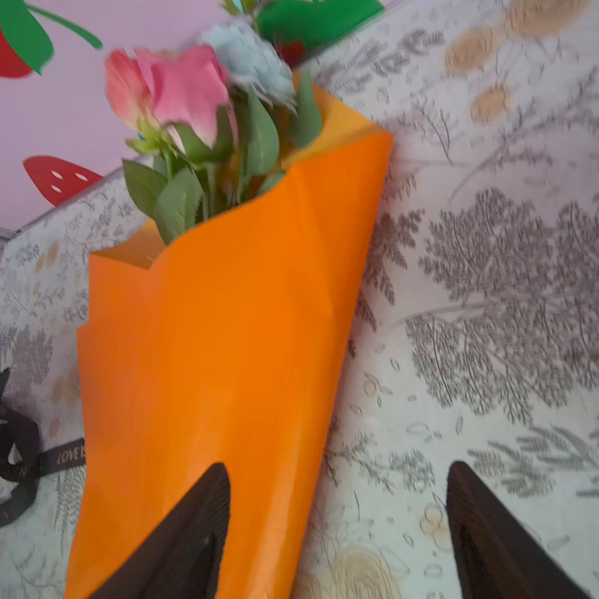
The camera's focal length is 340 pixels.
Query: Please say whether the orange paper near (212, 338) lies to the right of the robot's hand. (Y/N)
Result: N.
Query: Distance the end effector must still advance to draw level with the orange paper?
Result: 0.108m.
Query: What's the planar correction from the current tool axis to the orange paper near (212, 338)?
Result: 0.073m to the left and 0.027m down.
